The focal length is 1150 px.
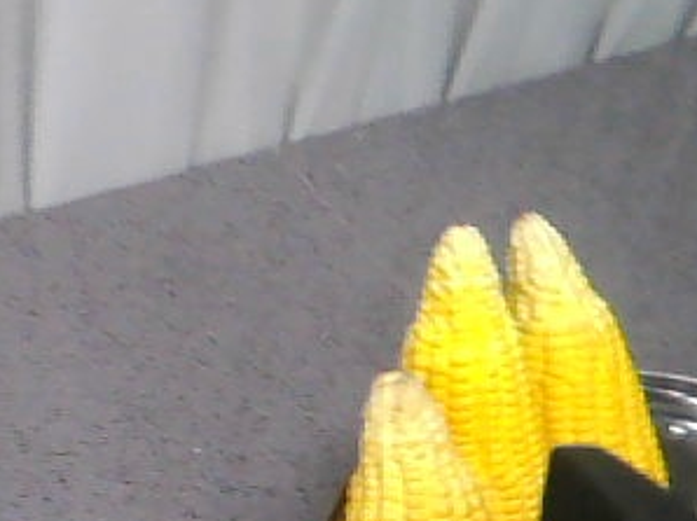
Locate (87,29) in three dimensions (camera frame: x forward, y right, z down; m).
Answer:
(0.600, -0.138, -0.123)

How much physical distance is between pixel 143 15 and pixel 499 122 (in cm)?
29.3

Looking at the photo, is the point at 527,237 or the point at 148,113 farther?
the point at 148,113

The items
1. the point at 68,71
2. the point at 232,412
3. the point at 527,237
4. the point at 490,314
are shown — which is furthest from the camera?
the point at 68,71

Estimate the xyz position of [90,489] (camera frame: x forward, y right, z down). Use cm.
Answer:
(52.2, -11.8, 10.6)

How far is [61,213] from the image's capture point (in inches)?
26.26

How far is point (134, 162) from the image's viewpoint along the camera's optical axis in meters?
0.688

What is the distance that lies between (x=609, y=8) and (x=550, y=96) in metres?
0.080

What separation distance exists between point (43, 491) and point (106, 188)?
228mm

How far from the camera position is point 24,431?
0.540 m

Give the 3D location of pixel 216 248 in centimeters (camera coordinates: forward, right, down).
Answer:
(66.3, -7.6, -0.7)

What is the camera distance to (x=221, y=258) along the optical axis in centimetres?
65.6

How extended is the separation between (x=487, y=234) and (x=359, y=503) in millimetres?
406

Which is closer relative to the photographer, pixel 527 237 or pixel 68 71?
pixel 527 237

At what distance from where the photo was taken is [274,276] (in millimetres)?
653

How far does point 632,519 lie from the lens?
103 mm

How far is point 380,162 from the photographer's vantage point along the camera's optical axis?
2.472 ft

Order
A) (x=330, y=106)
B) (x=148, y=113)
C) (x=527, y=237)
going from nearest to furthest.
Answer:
(x=527, y=237) → (x=148, y=113) → (x=330, y=106)

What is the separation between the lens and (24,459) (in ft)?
1.733

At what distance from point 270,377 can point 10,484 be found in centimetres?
14.4

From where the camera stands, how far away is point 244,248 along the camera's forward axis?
2.188 feet

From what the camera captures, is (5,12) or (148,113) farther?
(148,113)

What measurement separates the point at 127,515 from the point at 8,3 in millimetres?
268
